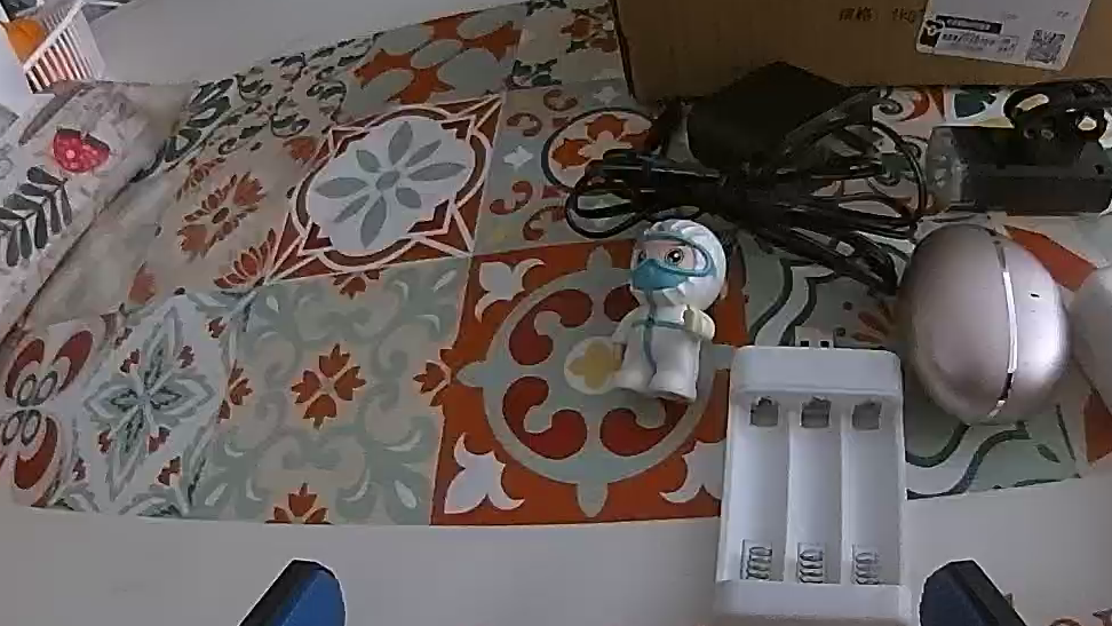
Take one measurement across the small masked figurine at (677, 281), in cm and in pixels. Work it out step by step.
Real size ≈ 4.9 cm
Edges: (651, 393), (692, 221)
Apparent size = √((692 - 651)² + (393 - 221)²) = 177 px
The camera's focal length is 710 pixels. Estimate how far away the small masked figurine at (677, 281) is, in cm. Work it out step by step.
Depth = focal length · real size / apparent size = 710 · 4.9 / 177 = 19.7 cm
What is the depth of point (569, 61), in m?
0.309
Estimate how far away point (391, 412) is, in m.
0.215
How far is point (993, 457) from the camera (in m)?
0.179
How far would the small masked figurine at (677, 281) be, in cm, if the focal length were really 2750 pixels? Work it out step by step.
Depth = focal length · real size / apparent size = 2750 · 4.9 / 177 = 76.1 cm
